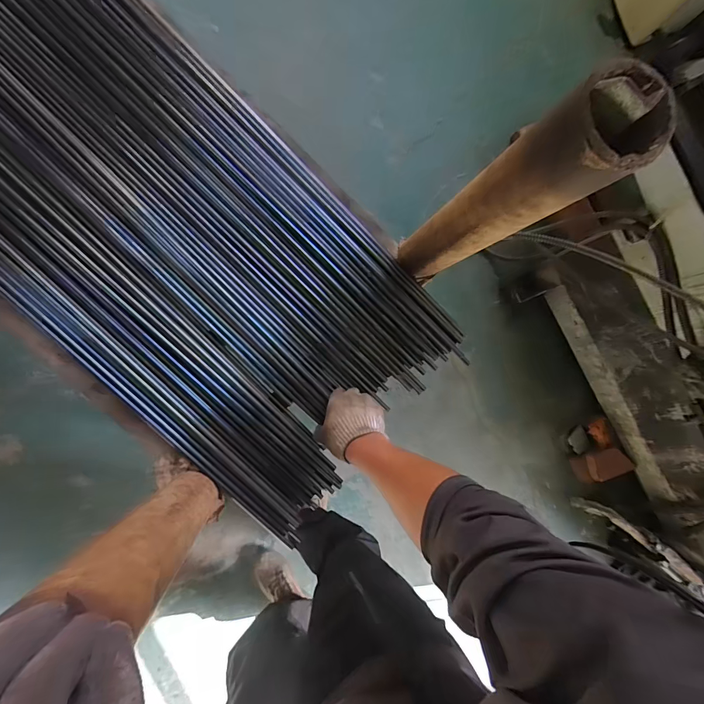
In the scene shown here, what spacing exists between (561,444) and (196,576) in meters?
1.364

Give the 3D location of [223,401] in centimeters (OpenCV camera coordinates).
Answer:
(-23.6, 9.0, 67.3)

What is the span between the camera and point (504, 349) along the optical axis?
1.497m

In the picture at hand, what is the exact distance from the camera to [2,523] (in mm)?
1079

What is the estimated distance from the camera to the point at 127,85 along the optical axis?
25.87 inches

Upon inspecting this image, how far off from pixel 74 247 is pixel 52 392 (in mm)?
764

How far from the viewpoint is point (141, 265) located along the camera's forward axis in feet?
2.145

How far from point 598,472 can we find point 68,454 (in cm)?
180.3

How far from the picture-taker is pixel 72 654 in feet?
0.604

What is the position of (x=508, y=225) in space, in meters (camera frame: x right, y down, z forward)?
(0.184, -0.149, 0.432)

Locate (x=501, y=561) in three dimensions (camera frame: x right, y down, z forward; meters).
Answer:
(0.118, 0.164, 0.289)

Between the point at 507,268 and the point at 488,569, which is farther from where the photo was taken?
the point at 507,268

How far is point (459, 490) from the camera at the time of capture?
0.399 m

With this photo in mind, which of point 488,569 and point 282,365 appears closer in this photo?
point 488,569

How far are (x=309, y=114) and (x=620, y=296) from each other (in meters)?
1.321

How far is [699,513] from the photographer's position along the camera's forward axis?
126.2cm

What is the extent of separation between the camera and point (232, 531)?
3.886ft

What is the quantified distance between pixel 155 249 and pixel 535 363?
1.354 metres

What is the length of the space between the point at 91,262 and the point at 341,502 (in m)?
0.996

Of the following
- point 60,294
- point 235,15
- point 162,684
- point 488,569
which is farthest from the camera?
point 235,15

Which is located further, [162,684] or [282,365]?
[162,684]

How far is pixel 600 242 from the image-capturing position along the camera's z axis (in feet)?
4.083

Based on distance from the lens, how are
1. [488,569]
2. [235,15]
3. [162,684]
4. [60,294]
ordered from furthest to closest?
1. [235,15]
2. [162,684]
3. [60,294]
4. [488,569]
